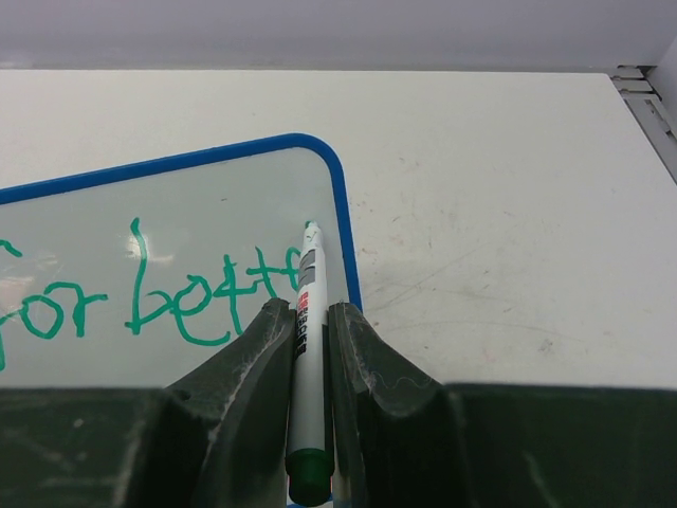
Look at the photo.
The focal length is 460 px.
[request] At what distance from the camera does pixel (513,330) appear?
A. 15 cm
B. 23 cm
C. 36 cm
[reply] C
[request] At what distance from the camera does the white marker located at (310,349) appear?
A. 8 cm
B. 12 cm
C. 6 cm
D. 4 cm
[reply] B
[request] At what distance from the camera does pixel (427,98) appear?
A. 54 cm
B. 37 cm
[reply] A
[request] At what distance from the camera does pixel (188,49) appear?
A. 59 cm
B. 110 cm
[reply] A
